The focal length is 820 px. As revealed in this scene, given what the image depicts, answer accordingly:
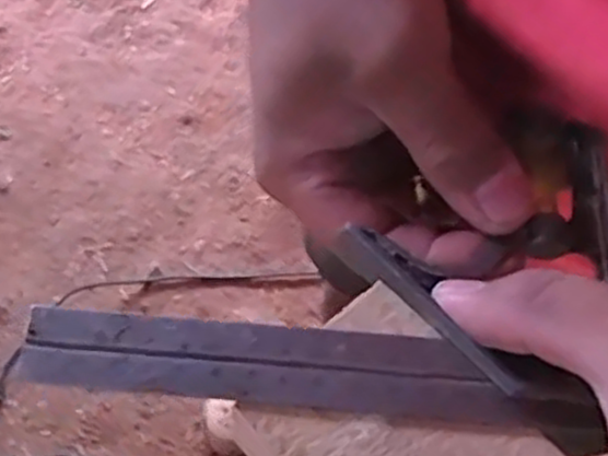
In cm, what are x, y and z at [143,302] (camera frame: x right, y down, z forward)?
(-25.6, 11.9, 129.8)

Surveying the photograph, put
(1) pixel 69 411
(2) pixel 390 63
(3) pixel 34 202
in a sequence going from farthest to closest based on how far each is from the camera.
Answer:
(3) pixel 34 202 → (1) pixel 69 411 → (2) pixel 390 63

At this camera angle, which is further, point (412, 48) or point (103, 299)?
point (103, 299)

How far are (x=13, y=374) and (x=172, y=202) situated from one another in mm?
387

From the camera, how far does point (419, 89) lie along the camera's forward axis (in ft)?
0.857

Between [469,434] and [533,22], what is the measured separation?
0.419 feet

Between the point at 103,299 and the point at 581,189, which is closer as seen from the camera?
the point at 581,189

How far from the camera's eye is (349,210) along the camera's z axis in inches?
10.83

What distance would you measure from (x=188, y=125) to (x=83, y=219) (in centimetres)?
26.0

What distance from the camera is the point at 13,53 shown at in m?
1.512

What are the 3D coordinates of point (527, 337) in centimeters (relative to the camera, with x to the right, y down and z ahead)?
(5.8, 2.9, 22.5)

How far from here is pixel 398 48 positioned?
25.9 centimetres

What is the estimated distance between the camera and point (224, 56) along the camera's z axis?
1.538 meters

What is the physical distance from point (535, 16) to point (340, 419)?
0.137 meters

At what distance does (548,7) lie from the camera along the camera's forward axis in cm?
26.5

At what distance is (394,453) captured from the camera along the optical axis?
0.231m

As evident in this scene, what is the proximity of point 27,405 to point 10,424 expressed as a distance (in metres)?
0.039

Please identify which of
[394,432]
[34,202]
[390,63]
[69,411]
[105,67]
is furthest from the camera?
[105,67]

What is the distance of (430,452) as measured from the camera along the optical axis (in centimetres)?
23.3

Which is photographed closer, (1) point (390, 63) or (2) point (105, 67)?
(1) point (390, 63)

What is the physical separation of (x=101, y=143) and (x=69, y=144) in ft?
0.185

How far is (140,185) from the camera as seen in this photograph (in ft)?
4.578

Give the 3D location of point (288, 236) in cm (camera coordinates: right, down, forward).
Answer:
(-2.8, 1.5, 139.6)
